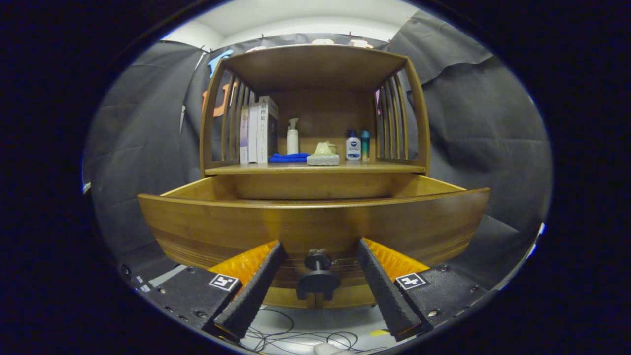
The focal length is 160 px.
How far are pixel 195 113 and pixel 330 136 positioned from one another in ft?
3.46

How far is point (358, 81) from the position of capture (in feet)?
1.66

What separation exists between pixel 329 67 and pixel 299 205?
544mm

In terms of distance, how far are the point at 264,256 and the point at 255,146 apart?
470mm

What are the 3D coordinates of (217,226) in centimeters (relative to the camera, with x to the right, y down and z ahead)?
(-11.0, 5.8, 13.8)

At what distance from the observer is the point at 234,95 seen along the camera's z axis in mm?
414

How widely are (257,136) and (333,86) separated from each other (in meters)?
0.41

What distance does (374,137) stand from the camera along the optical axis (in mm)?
652

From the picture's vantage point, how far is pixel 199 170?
35.67 inches

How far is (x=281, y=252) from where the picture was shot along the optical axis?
5.26 inches

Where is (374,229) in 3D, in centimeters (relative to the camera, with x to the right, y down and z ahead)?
(5.4, 5.7, 14.5)

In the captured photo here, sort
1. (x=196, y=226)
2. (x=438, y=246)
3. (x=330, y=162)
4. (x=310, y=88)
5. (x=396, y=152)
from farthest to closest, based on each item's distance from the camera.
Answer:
(x=310, y=88) > (x=396, y=152) > (x=330, y=162) > (x=438, y=246) > (x=196, y=226)

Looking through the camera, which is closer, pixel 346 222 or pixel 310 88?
pixel 346 222

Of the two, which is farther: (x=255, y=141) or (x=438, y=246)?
(x=255, y=141)

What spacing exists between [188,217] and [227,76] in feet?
4.17

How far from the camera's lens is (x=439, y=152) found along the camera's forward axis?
2.319 ft

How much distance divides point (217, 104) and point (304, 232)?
47.31 inches

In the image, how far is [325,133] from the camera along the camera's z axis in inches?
25.65

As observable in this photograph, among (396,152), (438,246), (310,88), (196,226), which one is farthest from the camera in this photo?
(310,88)

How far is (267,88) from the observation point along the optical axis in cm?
55.6

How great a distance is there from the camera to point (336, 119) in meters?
0.64

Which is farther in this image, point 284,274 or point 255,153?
point 255,153

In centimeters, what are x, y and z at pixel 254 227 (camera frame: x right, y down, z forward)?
(-6.4, 5.3, 13.9)
